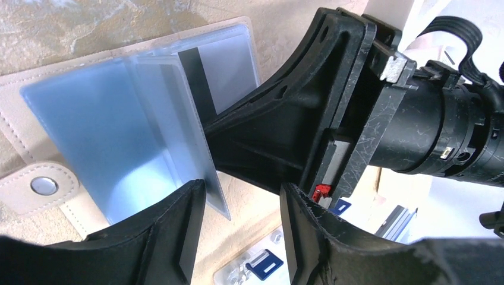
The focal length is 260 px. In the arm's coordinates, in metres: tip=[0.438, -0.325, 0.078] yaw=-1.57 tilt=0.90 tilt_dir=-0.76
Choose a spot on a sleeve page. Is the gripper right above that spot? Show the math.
Sleeve page: at (202, 154)
Going straight down, the gripper lands at: (191, 161)
Offset right in the picture ≈ -0.023 m (as if seen from straight overhead; perspective puts the point's pixel right of the landing spot)
Offset up in the picture ≈ 0.022 m
Picture right, in the arm's axes = (cos(yaw), sin(yaw)) = (cos(-1.57), sin(-1.57)) = (0.001, -1.000)
Picture up, in the arm's axes = (-sin(yaw), cos(yaw)) = (1.000, 0.001)
Move = offset right * picture right + offset up * picture up = -0.023 * (0.001, -1.000) + 0.022 * (1.000, 0.001) = (0.022, 0.023) m
New position = tip + move = (0.438, -0.325) + (0.022, 0.023) = (0.460, -0.302) m
Length of the move = sqrt(0.022^2 + 0.023^2) = 0.032 m
Lined up (within 0.02 m)? 0.032 >= 0.02, so no
